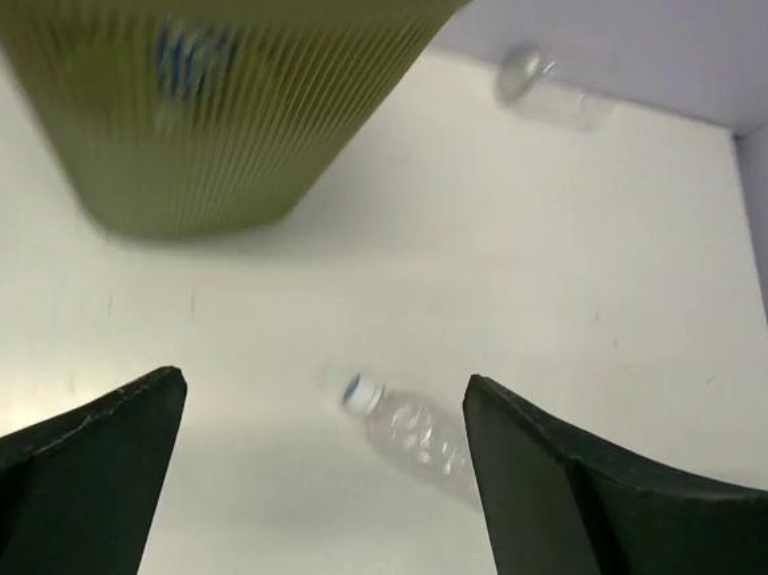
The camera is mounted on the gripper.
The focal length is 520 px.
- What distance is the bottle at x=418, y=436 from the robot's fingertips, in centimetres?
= 34.8
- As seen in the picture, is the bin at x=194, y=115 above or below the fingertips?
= above
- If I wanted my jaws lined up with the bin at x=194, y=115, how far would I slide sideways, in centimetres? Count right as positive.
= -6.6
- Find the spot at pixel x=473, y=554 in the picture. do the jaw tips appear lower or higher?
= higher
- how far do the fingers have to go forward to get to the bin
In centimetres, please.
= 15.0
